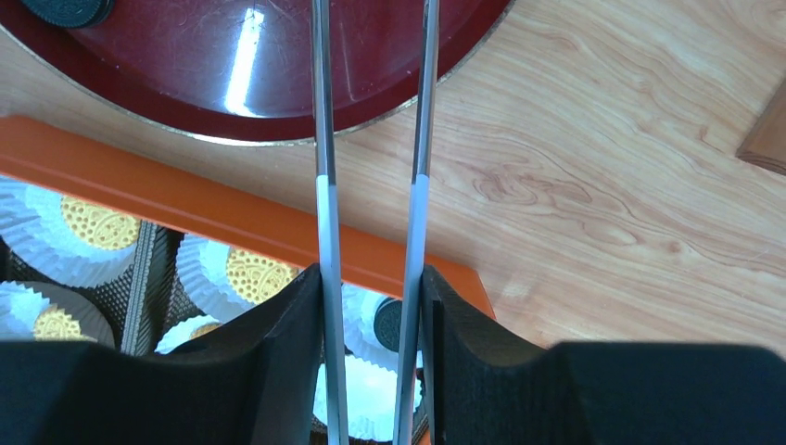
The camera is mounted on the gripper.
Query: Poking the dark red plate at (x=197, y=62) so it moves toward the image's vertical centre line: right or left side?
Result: left
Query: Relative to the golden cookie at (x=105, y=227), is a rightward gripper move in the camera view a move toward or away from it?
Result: away from
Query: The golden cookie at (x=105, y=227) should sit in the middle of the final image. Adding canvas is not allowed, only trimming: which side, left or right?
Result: right
